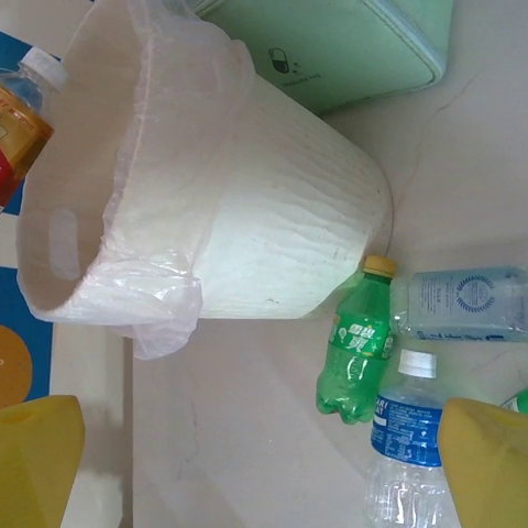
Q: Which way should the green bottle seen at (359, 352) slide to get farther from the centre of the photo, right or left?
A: right
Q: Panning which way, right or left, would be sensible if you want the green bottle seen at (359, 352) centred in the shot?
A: right
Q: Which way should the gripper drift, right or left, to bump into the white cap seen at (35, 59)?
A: left
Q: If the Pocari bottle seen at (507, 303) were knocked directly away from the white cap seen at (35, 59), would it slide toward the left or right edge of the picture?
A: right
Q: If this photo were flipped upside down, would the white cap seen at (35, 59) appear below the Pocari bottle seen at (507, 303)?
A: yes
